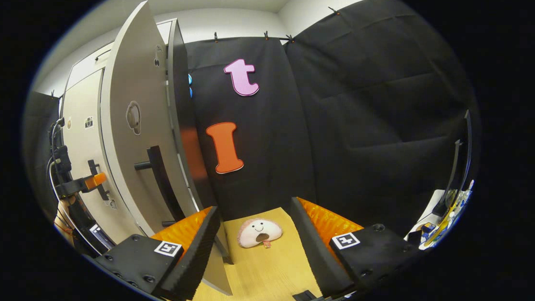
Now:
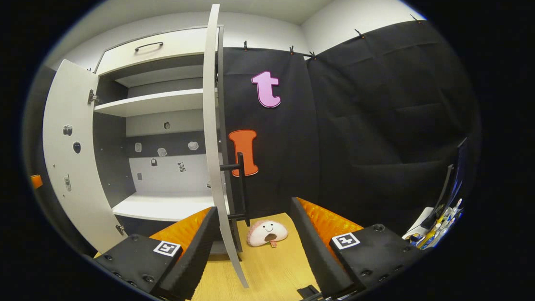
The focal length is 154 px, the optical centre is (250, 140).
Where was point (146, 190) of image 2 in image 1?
hidden
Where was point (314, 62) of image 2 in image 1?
[293, 45]
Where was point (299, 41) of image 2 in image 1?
[277, 28]
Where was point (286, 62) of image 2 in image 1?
[261, 48]
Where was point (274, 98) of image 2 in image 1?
[251, 86]
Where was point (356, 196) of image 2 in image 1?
[356, 182]
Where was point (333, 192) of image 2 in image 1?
[330, 180]
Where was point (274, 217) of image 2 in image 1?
[265, 214]
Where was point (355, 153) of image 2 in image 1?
[349, 135]
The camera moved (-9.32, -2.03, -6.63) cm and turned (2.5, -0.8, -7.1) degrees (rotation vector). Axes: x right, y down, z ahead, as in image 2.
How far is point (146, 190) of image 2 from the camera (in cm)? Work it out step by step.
In image 1: hidden, so can't triangulate
Depth by eye ~ 59.6 cm
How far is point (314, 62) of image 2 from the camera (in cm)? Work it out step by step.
In image 1: (293, 45)
Lens distortion: too large to triangulate
Depth by eye ~ 109.4 cm
